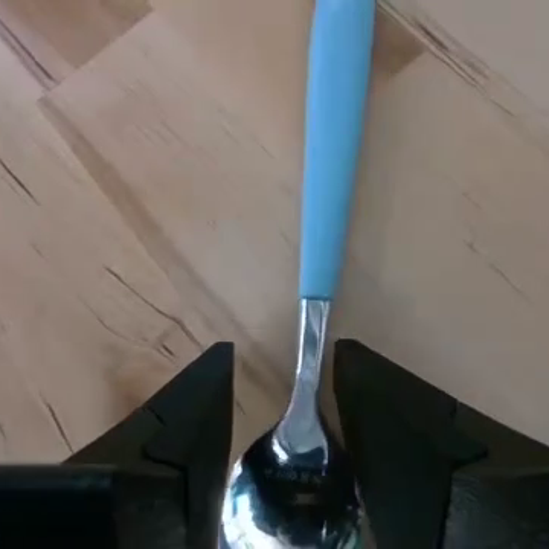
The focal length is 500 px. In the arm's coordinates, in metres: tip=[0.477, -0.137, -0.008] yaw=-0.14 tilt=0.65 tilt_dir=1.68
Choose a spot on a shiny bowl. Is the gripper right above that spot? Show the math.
Shiny bowl: pixel (287, 487)
Spot straight below the gripper: (291, 365)
Offset right in the picture ≈ -0.001 m
Offset up in the picture ≈ -0.024 m
Picture right, in the arm's axes = (cos(yaw), sin(yaw)) = (cos(-0.14), sin(-0.14)) = (0.990, -0.140)
Picture up, in the arm's axes = (-sin(yaw), cos(yaw)) = (0.140, 0.990)
Move = offset right * picture right + offset up * picture up = -0.001 * (0.990, -0.140) + (-0.024) * (0.140, 0.990) = (-0.004, -0.024) m
New position = tip + move = (0.477, -0.137) + (-0.004, -0.024) = (0.473, -0.161) m
Distance to move = sqrt((-0.004)^2 + (-0.024)^2) = 0.024 m
Lined up (within 0.02 m)? 0.024 >= 0.02, so no
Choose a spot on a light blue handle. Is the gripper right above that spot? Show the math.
Light blue handle: pixel (336, 138)
Spot straight below the gripper: (291, 365)
Offset right in the picture ≈ 0.012 m
Offset up in the picture ≈ 0.044 m
Picture right, in the arm's axes = (cos(yaw), sin(yaw)) = (cos(-0.14), sin(-0.14)) = (0.990, -0.140)
Picture up, in the arm's axes = (-sin(yaw), cos(yaw)) = (0.140, 0.990)
Move = offset right * picture right + offset up * picture up = 0.012 * (0.990, -0.140) + 0.044 * (0.140, 0.990) = (0.018, 0.042) m
New position = tip + move = (0.477, -0.137) + (0.018, 0.042) = (0.495, -0.095) m
Distance to move = sqrt(0.018^2 + 0.042^2) = 0.046 m
Lined up (within 0.02 m)? 0.046 >= 0.02, so no
